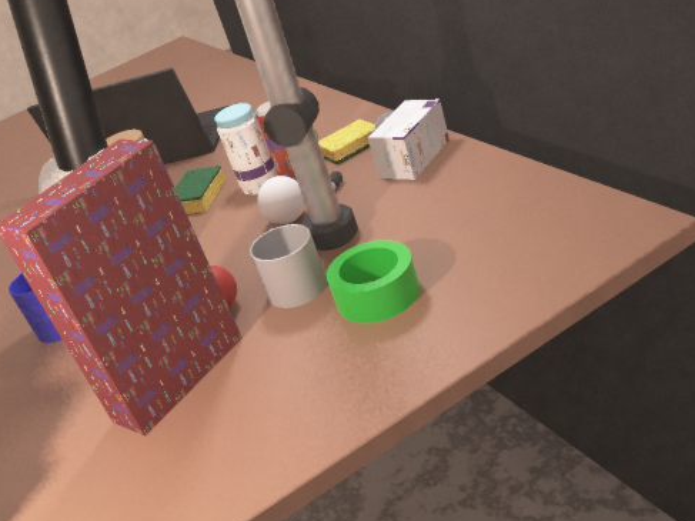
what's the gap in depth from the box near (124, 281) to the point at (338, 494)
Give it in inches. Return JSON.
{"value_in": 42}

depth from camera for the ball near (280, 200)
Give it in inches. Return JSON.
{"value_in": 48}

If I'm looking through this camera, how far away is the point at (16, 150) in inches? Return JSON.
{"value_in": 77}

What's the distance between the box near (124, 281) and the ball near (280, 200) in inches? Return JSON.
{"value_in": 15}

When you look at this photo, can you tell me which of the two, the point at (374, 303) or the point at (243, 291), is positioned farther away from the camera that took it? Return JSON.
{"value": "point at (243, 291)"}

Estimate, in the real 3D scene, the distance from the point at (291, 267) to the point at (397, 217). Give it in inches. Return JSON.
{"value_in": 9}

